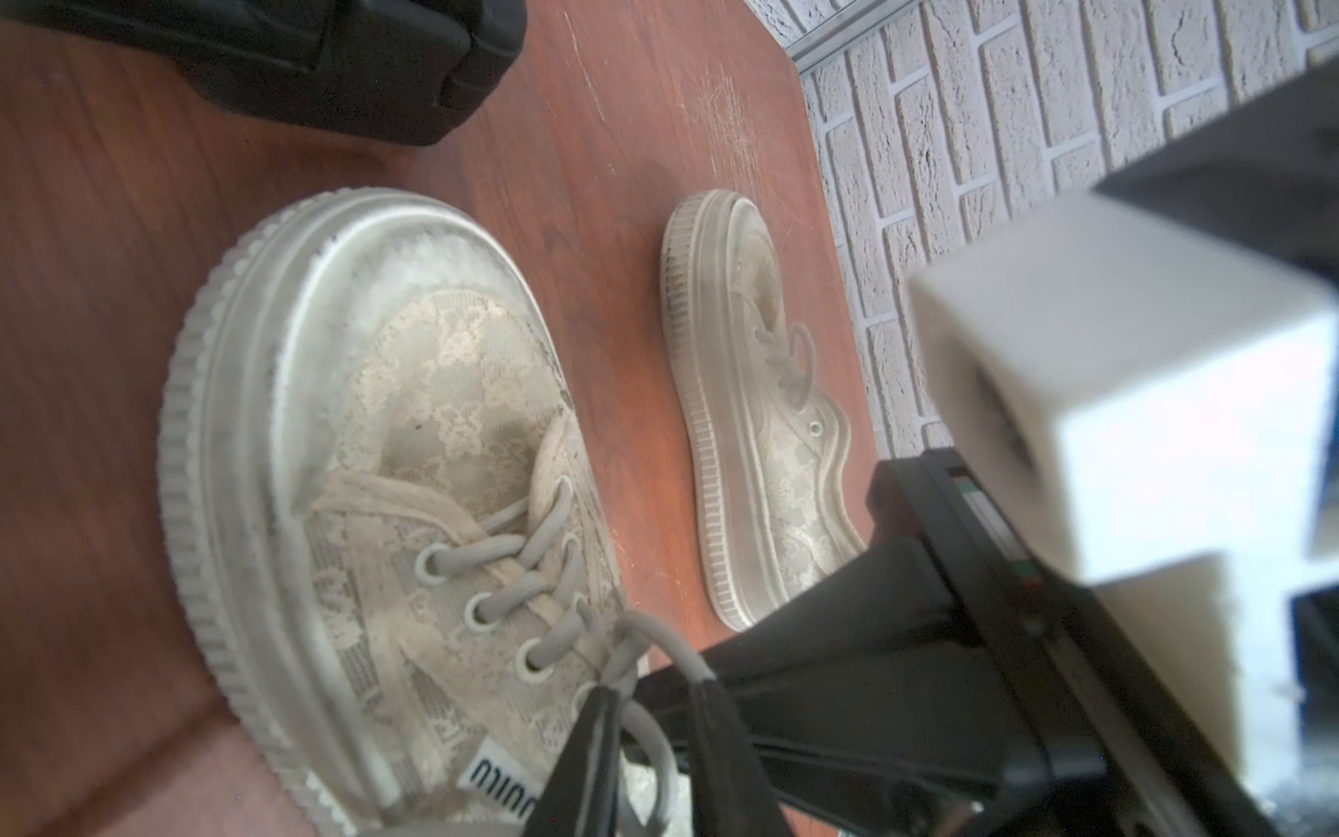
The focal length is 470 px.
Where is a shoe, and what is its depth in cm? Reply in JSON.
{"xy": [769, 431], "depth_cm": 25.2}
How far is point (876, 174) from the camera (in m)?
0.636
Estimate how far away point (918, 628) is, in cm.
10.0
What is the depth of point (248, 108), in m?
0.123
